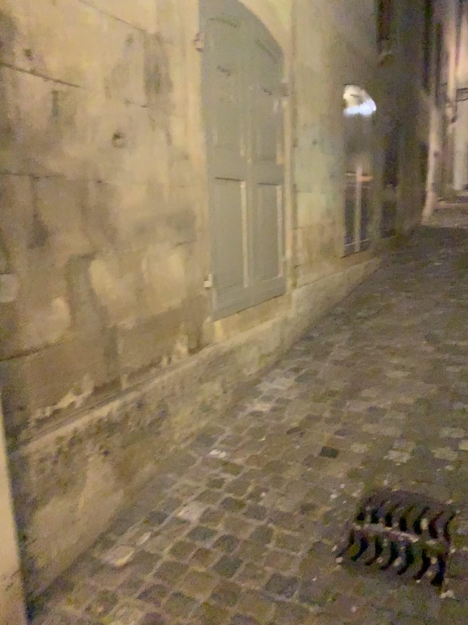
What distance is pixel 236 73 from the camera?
9.73ft

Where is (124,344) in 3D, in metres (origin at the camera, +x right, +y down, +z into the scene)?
(-0.46, 0.16, 2.19)

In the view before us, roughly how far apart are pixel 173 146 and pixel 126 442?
4.46ft

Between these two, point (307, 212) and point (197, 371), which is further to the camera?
point (307, 212)

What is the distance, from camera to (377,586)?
5.70 feet

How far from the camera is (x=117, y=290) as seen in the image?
2.13 metres

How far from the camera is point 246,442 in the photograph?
2658 mm

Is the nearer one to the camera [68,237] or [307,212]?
[68,237]

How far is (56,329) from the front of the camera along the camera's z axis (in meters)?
1.83

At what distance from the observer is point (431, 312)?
15.1 ft

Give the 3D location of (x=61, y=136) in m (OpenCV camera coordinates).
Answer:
(-0.60, -0.59, 1.80)

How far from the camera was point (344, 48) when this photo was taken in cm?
478

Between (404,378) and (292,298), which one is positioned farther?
(292,298)

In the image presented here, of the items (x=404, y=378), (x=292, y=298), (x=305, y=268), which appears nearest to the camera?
(x=404, y=378)

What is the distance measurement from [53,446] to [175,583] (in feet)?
2.09

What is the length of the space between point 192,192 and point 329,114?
2.52 metres

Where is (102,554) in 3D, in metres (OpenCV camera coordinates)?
(-0.49, 0.94, 1.95)

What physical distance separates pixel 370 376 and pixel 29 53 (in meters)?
2.65

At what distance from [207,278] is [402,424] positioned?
131 cm

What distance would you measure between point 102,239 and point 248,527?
4.18 feet

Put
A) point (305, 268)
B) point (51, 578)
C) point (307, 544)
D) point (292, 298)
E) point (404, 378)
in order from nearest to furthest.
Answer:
point (51, 578) < point (307, 544) < point (404, 378) < point (292, 298) < point (305, 268)

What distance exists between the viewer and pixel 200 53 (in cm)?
260

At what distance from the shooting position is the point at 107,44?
1.98 metres
